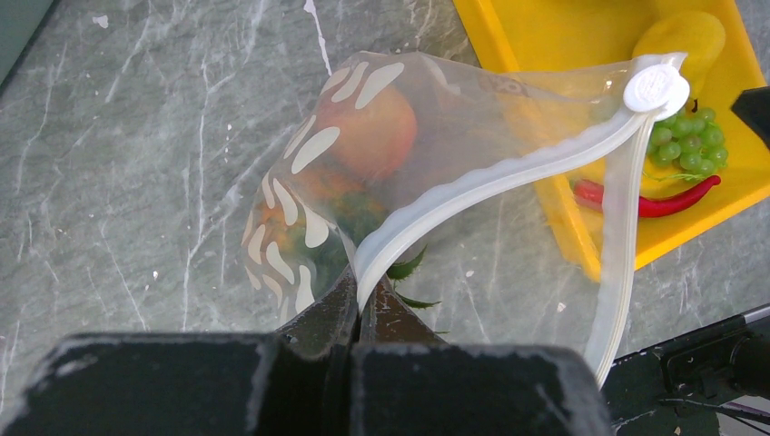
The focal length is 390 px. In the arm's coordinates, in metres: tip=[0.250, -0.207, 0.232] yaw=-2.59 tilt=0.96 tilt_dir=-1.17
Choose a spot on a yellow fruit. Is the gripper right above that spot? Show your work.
Yellow fruit: pixel (688, 32)
Where the gripper would land: (329, 251)
Offset right in the picture ≈ 0.325 m
Offset up in the picture ≈ 0.207 m
Picture right, in the arm's axes = (cos(yaw), sin(yaw)) = (cos(-2.59), sin(-2.59)) = (-0.852, -0.524)
Picture up, in the arm's axes = (-sin(yaw), cos(yaw)) = (0.524, -0.852)
Move = offset right · picture right + offset up · picture up = 0.325 · (-0.852, -0.524) + 0.207 · (0.524, -0.852) = (-0.168, -0.347) m
Target = tip + move = (0.250, -0.207) + (-0.168, -0.347) = (0.082, -0.554) m
Length of the move = √((-0.168)² + (-0.347)²) = 0.386 m
Lined up (within 0.02 m)? 0.386 ≥ 0.02, so no
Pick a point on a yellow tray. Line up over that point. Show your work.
Yellow tray: pixel (533, 35)
Where the gripper would land: (329, 251)
Offset right in the picture ≈ 0.203 m
Offset up in the picture ≈ 0.221 m
Picture right, in the arm's axes = (cos(yaw), sin(yaw)) = (cos(-2.59), sin(-2.59)) = (-0.852, -0.524)
Picture up, in the arm's axes = (-sin(yaw), cos(yaw)) = (0.524, -0.852)
Move = offset right · picture right + offset up · picture up = 0.203 · (-0.852, -0.524) + 0.221 · (0.524, -0.852) = (-0.057, -0.295) m
Target = tip + move = (0.250, -0.207) + (-0.057, -0.295) = (0.193, -0.502) m
Length of the move = √((-0.057)² + (-0.295)²) = 0.300 m
Lined up to begin with (within 0.02 m)? 0.300 ≥ 0.02, so no
